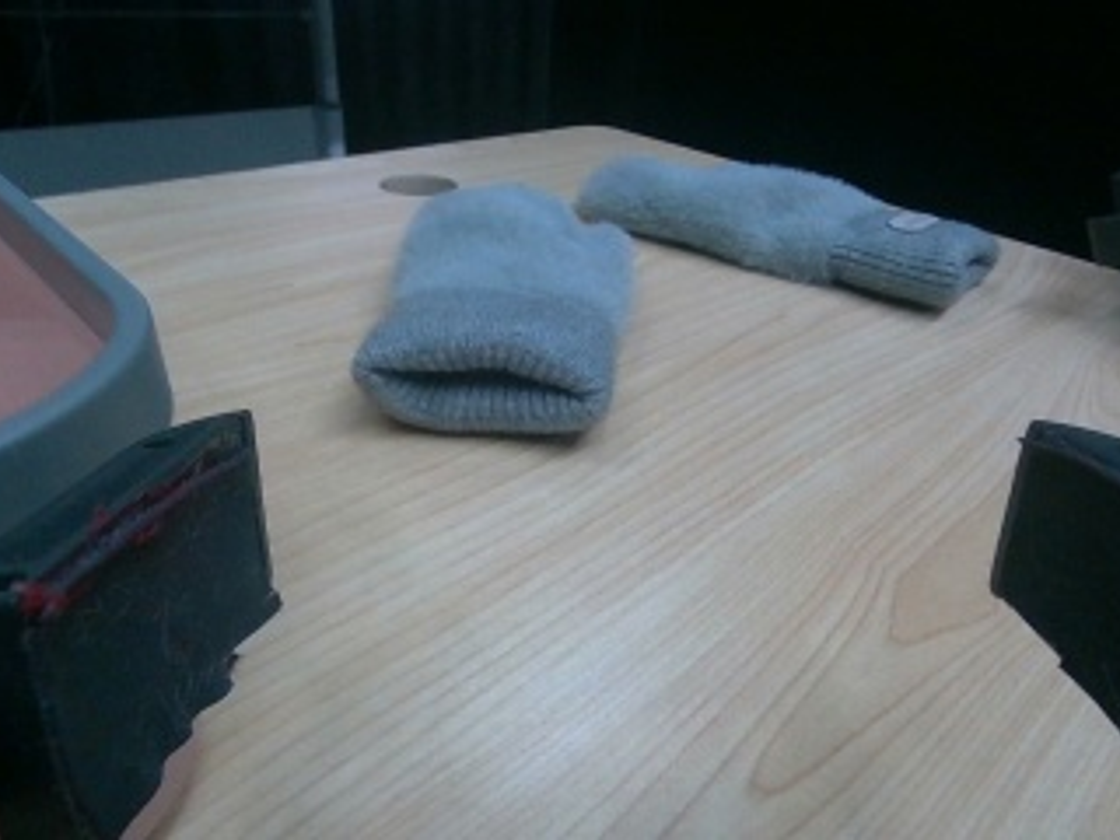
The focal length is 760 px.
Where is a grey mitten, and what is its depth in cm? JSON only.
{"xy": [484, 358], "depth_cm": 23.3}
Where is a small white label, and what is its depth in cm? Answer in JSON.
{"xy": [908, 218], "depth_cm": 37.8}
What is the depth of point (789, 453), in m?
0.254
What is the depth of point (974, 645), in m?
0.185
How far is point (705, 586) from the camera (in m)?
0.198
